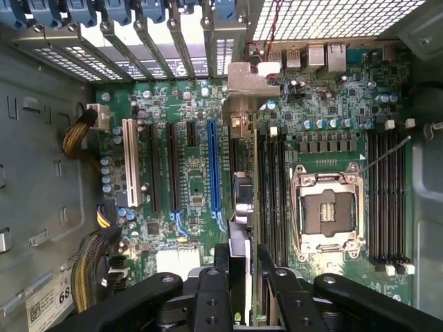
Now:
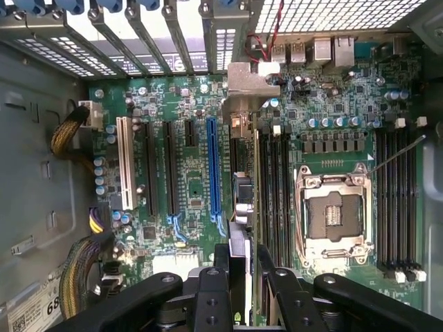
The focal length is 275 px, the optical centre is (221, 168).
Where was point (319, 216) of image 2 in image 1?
[314, 212]
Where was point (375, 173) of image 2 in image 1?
[367, 172]
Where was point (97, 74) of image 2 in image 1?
[104, 78]
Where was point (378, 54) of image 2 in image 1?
[370, 60]
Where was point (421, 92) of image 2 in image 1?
[410, 95]
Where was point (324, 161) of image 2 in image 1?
[318, 160]
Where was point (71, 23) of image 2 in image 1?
[84, 34]
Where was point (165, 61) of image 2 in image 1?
[168, 66]
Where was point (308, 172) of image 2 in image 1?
[303, 171]
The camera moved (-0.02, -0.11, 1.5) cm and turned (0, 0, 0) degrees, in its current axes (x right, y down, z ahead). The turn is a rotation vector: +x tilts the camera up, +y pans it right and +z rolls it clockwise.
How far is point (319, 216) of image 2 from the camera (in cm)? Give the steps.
Same point in image 1: (314, 212)
Lens distortion: small
Corrected for the turn = (314, 212) rotated by (0, 0, 0) degrees = (314, 212)
Disparity in x = 314 - 319 = -5 px, too small to triangulate
Depth by eye: about 26.6 cm
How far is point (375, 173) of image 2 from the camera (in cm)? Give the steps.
Same point in image 1: (367, 172)
Lens distortion: small
Corrected for the turn = (367, 172) rotated by (0, 0, 0) degrees = (367, 172)
Disparity in x = 367 - 375 = -8 px, too small to triangulate
Depth by eye: about 26.7 cm
